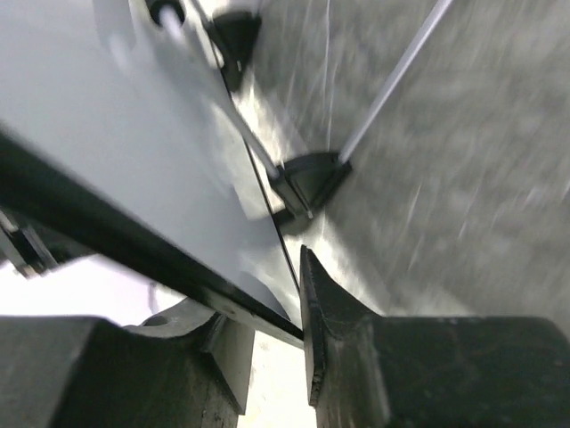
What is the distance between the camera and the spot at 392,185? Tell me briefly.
The spot at 392,185 lies at roughly 6.2 in from the camera.
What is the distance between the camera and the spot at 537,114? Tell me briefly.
The spot at 537,114 lies at roughly 4.2 in from the camera.
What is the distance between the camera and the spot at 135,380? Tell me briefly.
The spot at 135,380 lies at roughly 1.8 in from the camera.
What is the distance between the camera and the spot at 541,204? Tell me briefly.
The spot at 541,204 lies at roughly 4.2 in from the camera.
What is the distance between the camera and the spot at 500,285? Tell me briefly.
The spot at 500,285 lies at roughly 4.7 in from the camera.
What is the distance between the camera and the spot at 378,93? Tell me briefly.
The spot at 378,93 lies at roughly 6.4 in from the camera.
